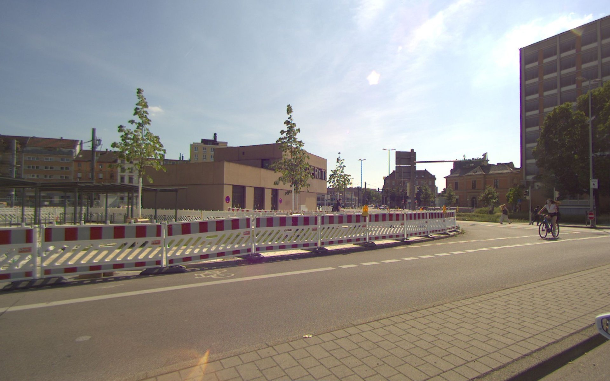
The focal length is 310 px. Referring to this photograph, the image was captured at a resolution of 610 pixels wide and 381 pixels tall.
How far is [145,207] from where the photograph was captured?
73.9 ft

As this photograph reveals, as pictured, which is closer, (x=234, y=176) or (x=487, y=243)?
(x=487, y=243)

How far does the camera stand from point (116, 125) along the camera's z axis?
38.4 feet

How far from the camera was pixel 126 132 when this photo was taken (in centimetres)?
1247

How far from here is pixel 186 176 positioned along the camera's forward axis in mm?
25592

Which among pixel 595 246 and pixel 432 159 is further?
pixel 432 159

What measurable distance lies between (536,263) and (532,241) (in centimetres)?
538

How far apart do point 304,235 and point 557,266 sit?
9462 mm

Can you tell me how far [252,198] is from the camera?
1102 inches

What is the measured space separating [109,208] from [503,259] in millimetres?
25386

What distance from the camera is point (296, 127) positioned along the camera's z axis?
14.8m

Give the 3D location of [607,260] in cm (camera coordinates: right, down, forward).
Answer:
(667, 145, 695)

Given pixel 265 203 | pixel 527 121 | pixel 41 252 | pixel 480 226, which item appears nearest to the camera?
pixel 41 252

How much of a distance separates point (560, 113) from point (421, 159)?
103 ft

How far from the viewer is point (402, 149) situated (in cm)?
2745

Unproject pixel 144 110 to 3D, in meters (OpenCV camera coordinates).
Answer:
(-6.52, -3.16, 12.53)

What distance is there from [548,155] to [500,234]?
143ft

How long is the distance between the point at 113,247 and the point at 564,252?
46.2 ft

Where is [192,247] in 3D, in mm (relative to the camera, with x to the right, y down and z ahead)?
(-3656, 1685, 9942)

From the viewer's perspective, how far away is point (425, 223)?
13.6m

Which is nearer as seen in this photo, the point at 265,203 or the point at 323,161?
the point at 265,203

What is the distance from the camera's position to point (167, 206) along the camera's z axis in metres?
21.7

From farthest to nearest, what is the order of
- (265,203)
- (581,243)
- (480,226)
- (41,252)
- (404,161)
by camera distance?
1. (265,203)
2. (404,161)
3. (480,226)
4. (581,243)
5. (41,252)
